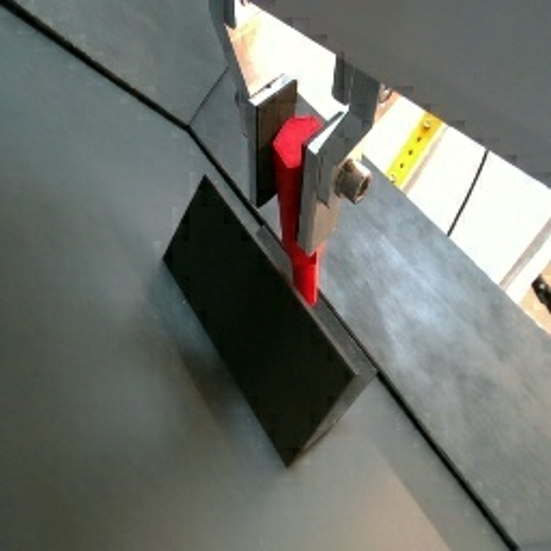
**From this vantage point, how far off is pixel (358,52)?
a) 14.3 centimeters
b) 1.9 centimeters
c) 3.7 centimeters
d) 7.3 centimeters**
d) 7.3 centimeters

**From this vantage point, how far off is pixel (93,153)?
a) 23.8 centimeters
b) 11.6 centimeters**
a) 23.8 centimeters

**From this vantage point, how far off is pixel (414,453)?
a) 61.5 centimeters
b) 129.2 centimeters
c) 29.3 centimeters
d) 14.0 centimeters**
c) 29.3 centimeters

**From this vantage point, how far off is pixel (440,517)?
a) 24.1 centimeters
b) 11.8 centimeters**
a) 24.1 centimeters

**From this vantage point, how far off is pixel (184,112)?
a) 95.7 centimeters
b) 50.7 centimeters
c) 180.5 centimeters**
b) 50.7 centimeters

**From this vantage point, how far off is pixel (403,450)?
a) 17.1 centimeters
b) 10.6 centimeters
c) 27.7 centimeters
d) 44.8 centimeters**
c) 27.7 centimeters

